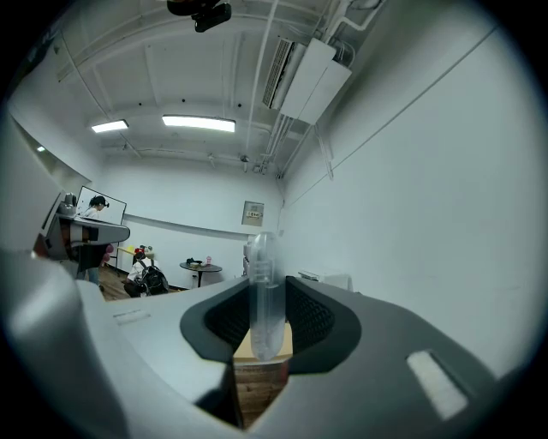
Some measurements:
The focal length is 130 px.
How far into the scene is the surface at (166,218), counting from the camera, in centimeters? 239.6 cm
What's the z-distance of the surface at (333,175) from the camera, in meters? 1.363 m
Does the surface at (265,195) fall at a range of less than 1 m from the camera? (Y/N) N
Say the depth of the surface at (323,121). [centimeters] 165.5 cm
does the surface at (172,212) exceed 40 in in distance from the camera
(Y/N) Y
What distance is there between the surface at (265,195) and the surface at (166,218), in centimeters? 233.5 cm
